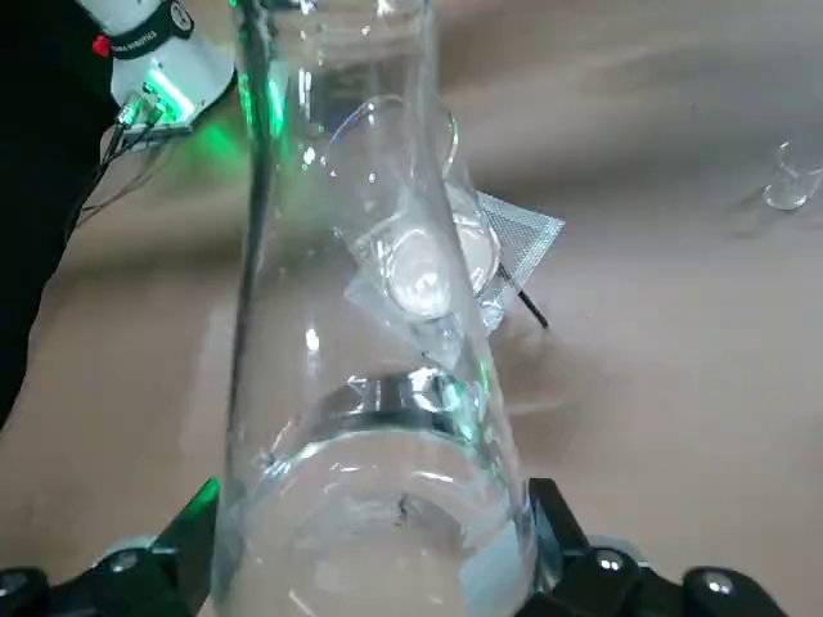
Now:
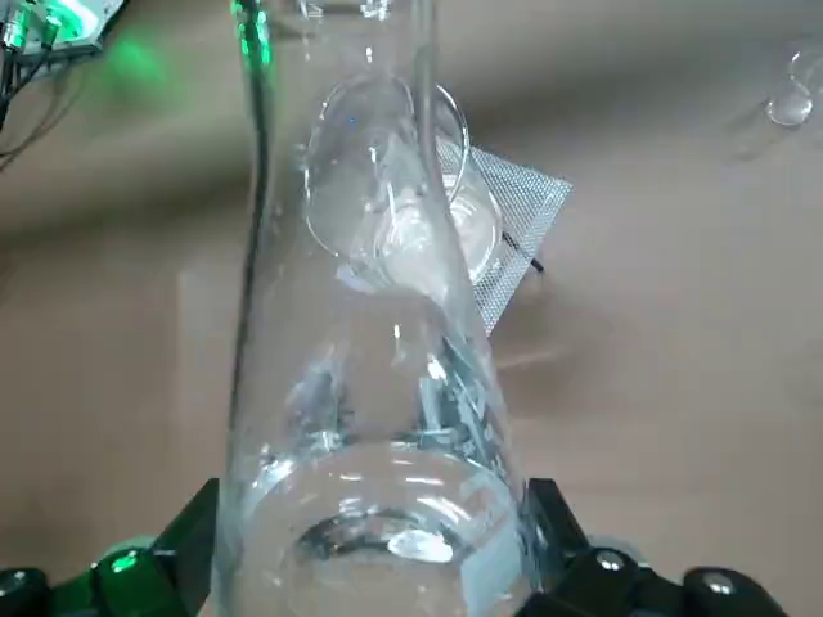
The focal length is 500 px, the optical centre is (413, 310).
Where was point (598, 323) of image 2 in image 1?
[598, 379]
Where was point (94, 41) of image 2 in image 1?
[187, 125]
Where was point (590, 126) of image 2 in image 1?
[599, 203]
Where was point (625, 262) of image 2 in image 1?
[627, 323]
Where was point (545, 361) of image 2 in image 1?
[543, 413]
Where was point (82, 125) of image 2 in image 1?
[161, 187]
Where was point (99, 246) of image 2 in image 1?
[149, 284]
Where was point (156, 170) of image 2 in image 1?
[212, 224]
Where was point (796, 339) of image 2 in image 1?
[803, 407]
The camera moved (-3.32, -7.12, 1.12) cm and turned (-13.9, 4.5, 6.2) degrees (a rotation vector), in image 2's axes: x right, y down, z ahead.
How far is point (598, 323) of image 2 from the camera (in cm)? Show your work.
Same point in image 1: (598, 379)
Lens distortion: small
Without the rotation = (598, 379) rotated by (13.9, -4.5, -6.2) degrees = (554, 239)
Shift in y = 239 - 323 = -84 px
Pixels from centre = 239 - 310 = -71 px
Depth = (focal length * move down - pixels from centre * move ahead) / shift = (500 * (-7.12) - (-71) * 1.12) / (-84) = (-3560 - (-79.52)) / (-84) = -3480.48 / (-84) = 41.4 cm
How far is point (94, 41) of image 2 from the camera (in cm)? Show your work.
Same point in image 1: (187, 125)
Lens distortion: small
Without the rotation = (187, 125) rotated by (13.9, -4.5, -6.2) degrees = (74, -8)
Shift in y = -8 - 41 = -49 px
Pixels from centre = -8 - 310 = -318 px
Depth = (focal length * move down - pixels from centre * move ahead) / shift = (500 * (-7.12) - (-318) * 1.12) / (-49) = (-3560 - (-356.16)) / (-49) = -3203.84 / (-49) = 65.4 cm
